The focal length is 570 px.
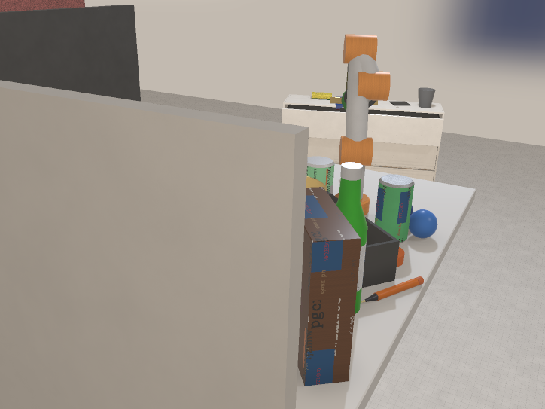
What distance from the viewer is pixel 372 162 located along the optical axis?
292.4 cm

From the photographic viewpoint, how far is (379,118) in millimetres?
2747

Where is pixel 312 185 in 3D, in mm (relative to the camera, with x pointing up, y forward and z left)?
(34, 1039, -73)

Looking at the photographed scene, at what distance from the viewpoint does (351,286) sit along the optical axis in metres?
0.666

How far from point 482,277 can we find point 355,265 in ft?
7.607

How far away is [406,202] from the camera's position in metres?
1.059

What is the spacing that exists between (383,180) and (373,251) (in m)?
0.195

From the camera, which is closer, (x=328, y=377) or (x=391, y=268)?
(x=328, y=377)

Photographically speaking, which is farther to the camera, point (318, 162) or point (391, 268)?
point (318, 162)

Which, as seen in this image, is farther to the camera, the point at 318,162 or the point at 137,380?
the point at 318,162

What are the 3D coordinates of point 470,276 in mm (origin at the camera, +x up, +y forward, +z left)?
(-352, 2771, -976)

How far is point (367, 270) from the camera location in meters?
0.927

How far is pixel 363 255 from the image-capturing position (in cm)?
83.2

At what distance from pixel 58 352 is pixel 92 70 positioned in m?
1.219

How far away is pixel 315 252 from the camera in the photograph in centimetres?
63.9

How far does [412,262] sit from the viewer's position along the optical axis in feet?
3.356

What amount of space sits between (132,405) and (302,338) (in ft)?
0.873
